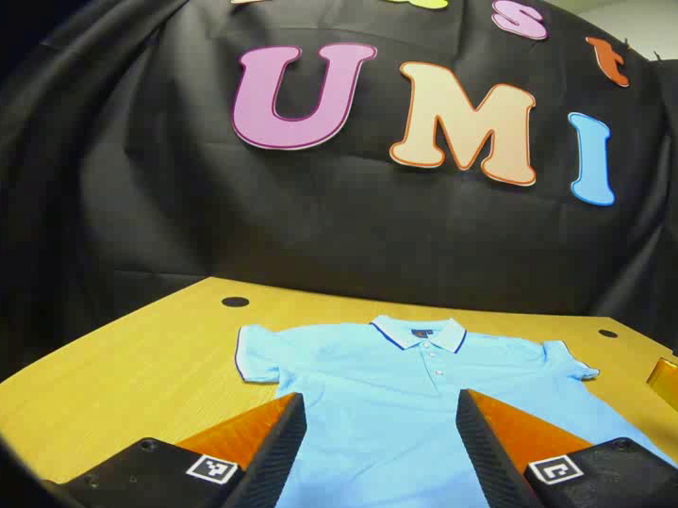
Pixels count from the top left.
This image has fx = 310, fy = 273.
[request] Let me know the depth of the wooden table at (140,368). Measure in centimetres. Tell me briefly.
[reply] Its depth is about 27.1 cm.
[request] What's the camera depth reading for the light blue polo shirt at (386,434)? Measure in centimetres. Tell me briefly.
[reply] Looks like 22.3 cm.
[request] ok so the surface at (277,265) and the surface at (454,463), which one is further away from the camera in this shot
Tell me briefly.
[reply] It would be the surface at (277,265).
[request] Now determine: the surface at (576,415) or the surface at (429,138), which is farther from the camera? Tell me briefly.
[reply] It's the surface at (429,138).
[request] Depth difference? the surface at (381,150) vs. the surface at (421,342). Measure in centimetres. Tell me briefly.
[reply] 14.2 cm farther.
